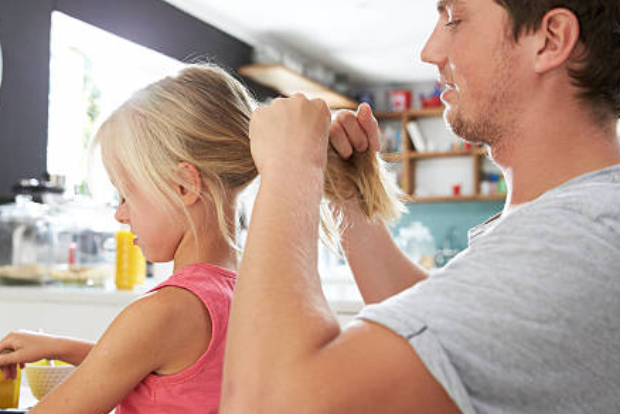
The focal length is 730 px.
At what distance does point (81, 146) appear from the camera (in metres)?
3.88

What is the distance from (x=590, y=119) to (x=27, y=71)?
3.04m

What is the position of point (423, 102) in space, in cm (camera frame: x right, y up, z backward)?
(108, 99, -700)

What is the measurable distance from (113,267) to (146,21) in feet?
5.92

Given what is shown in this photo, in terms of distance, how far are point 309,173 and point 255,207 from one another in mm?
73

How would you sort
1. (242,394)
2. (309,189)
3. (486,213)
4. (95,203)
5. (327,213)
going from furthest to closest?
1. (486,213)
2. (95,203)
3. (327,213)
4. (309,189)
5. (242,394)

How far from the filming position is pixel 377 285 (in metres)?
1.23

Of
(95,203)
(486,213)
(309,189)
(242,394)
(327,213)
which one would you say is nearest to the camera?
(242,394)

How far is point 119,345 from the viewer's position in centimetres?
102

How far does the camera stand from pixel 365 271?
48.6 inches

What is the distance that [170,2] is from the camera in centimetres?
445

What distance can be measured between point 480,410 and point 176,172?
71cm

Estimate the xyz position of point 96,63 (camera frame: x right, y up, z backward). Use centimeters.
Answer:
(-120, 81, -404)

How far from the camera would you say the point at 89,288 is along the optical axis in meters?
2.61

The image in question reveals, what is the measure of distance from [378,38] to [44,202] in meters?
3.28

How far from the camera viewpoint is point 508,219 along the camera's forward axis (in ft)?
2.49

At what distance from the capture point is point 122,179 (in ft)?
4.08

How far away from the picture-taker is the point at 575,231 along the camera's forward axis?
0.69 m

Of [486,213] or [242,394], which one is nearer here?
[242,394]

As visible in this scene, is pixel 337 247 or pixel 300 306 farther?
pixel 337 247

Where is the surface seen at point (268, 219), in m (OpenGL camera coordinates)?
(-0.04, -0.01, -0.77)

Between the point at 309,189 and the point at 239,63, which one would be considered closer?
the point at 309,189

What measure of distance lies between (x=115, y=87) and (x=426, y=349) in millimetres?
3814
